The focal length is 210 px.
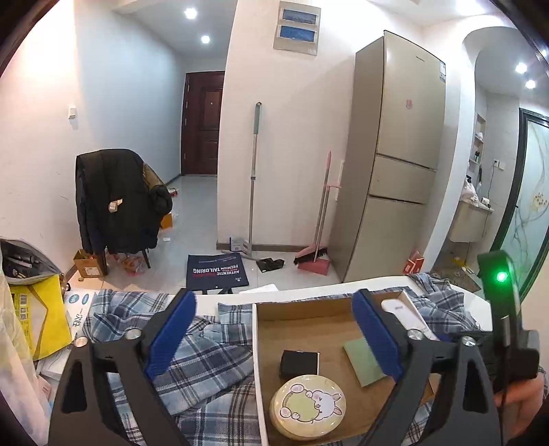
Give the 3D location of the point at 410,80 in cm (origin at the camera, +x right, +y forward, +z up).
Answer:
(79.4, 79.5, 88.6)

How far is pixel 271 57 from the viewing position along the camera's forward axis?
3.666 ft

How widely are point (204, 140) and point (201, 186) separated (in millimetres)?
1122

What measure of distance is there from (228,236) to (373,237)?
1.13 metres

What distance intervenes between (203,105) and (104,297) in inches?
163.92

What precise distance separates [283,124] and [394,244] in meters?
1.16

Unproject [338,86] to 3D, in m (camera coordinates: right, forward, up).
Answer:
(0.474, 1.241, 1.071)

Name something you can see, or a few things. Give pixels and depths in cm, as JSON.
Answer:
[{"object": "cardboard box", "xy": [255, 346], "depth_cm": 20.2}, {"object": "round tin", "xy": [306, 407], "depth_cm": 13.9}]

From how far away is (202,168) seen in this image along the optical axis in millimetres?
3941

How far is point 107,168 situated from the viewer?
2.919 ft

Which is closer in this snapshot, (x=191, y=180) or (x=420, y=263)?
(x=420, y=263)

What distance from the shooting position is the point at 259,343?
0.24 metres

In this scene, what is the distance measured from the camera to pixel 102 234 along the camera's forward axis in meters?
1.00

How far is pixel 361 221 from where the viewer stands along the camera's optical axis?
4.029 ft

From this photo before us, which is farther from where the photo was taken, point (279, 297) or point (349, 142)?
point (349, 142)

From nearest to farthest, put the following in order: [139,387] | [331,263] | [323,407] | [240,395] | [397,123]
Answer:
[139,387] → [323,407] → [240,395] → [397,123] → [331,263]

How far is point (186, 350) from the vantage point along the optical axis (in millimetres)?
205

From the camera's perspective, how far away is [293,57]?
1127 millimetres
